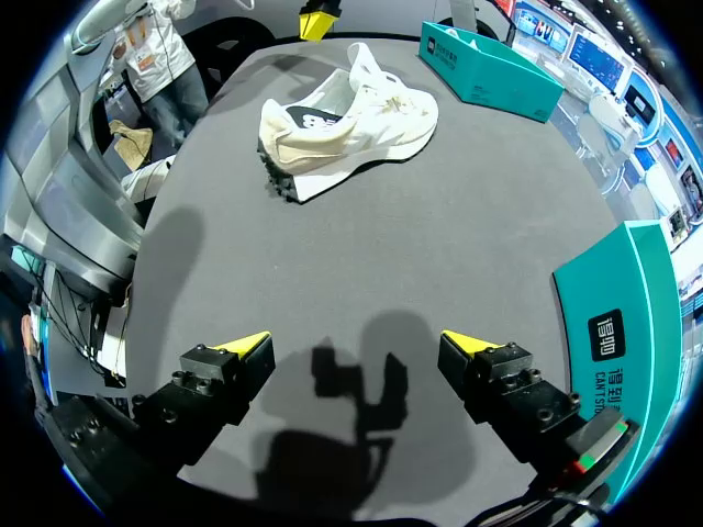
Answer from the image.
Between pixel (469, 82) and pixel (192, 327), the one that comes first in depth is pixel (192, 327).
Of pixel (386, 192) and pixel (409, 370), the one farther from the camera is pixel (386, 192).
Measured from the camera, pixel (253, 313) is 22 centimeters away.
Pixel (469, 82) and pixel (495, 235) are 37 centimeters apart.
